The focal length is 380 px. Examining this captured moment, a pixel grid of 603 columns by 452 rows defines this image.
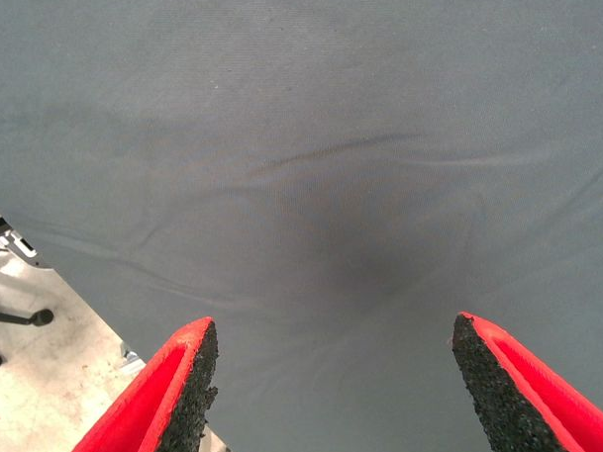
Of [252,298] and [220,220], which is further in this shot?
[252,298]

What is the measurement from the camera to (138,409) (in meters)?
0.070

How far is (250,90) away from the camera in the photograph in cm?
23.4

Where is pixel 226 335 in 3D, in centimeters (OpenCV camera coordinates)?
(-6.2, 9.1, 31.4)

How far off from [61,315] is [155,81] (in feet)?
5.466

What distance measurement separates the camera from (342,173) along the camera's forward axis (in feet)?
0.823

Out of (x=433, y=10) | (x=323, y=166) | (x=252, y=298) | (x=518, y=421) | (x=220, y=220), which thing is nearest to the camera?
(x=518, y=421)

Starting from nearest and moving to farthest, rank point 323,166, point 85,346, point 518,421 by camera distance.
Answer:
point 518,421 → point 323,166 → point 85,346

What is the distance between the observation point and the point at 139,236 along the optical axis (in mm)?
282

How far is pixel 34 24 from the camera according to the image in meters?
0.227

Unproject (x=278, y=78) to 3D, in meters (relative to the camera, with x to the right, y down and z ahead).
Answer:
(-0.014, -0.088, 0.230)

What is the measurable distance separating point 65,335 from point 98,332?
0.156 m

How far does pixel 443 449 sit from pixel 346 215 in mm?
256

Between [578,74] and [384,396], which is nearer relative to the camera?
[578,74]

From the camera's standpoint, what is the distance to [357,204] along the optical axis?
10.18 inches

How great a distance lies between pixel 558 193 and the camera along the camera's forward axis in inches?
9.67

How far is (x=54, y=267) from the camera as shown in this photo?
0.978ft

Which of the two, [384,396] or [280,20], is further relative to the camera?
[384,396]

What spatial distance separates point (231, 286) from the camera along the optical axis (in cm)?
29.3

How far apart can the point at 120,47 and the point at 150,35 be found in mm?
21

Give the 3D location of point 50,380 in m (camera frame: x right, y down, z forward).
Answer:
(-1.161, 0.716, 1.724)

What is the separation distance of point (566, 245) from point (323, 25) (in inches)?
8.53

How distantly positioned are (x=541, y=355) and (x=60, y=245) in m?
0.386
